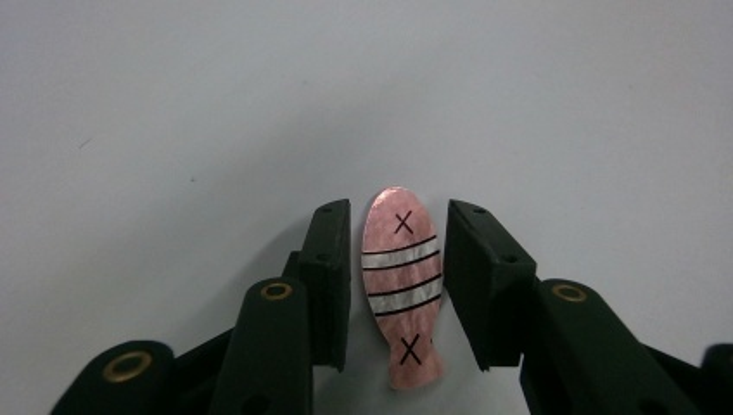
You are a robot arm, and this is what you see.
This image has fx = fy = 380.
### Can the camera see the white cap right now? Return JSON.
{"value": false}

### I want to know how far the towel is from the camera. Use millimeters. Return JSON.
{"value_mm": null}

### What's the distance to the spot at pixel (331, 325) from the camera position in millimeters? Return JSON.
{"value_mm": 74}

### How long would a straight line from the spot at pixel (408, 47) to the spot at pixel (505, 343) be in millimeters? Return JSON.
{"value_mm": 116}

